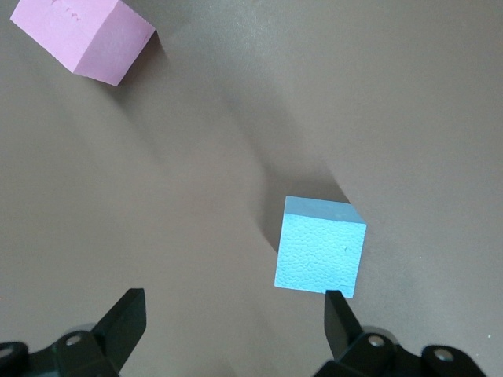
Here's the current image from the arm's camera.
[request] Can you confirm the jaws are lined up with the loose light blue block at (x=321, y=254) to within 1 inch? Yes or no?
[reply] no
[request] Report the horizontal and vertical correction that brings the gripper in line with the loose pink cube at (x=87, y=40). Answer in inches. Roughly is fine. Spell it out.
[reply] four inches left, seven inches up
[request] Is the loose pink cube at (x=87, y=40) still farther away than 4 inches along the line the tool tip is pointing? Yes or no?
[reply] no
